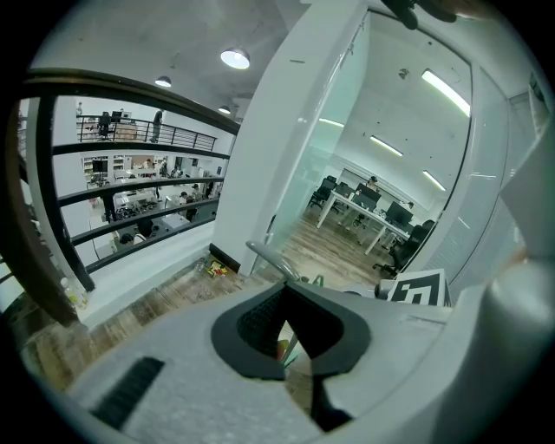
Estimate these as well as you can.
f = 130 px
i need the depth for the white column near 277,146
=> Depth: 63 centimeters.
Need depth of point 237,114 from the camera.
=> It's about 443 centimeters away.
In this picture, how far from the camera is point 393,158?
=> 359 centimeters.
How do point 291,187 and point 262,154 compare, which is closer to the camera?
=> Point 262,154 is nearer.
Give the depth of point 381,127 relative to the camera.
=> 328 centimeters or so.
